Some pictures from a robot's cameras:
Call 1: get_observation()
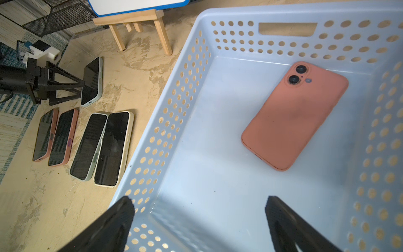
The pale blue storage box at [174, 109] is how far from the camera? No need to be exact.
It's 231 mm away.

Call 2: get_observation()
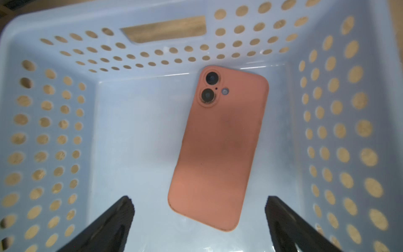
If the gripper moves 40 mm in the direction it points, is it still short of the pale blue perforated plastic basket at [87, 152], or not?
yes

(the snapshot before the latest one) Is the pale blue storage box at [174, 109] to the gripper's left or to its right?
Going by the photo, left.

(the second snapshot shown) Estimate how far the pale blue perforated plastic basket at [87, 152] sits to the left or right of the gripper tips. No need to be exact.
135 mm left to line up with the pale blue perforated plastic basket at [87, 152].

